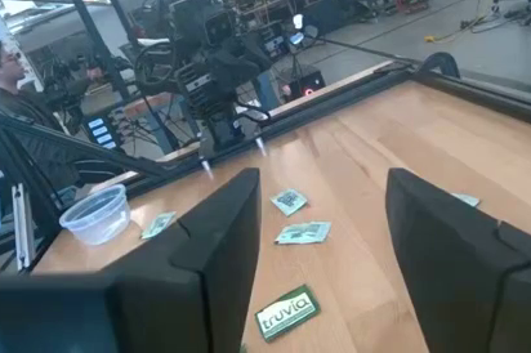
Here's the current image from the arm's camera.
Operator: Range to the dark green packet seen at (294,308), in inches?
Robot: Depth: 14.0 in.
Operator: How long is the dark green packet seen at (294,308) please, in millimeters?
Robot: About 52 mm.
